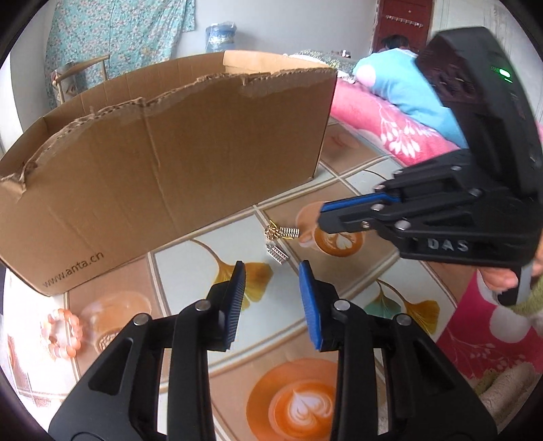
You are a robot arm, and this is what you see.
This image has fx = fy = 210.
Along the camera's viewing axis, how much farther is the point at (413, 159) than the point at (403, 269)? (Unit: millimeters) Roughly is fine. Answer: 127 millimeters
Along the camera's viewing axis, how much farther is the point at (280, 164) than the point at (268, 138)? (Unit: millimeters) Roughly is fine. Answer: 26 millimeters
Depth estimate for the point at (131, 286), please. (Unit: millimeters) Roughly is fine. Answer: 115 millimeters
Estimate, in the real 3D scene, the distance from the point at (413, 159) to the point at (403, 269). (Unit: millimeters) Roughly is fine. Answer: 217 millimeters
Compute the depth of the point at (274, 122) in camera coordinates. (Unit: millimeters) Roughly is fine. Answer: 125 millimeters
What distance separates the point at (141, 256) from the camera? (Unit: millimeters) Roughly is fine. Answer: 132 millimeters
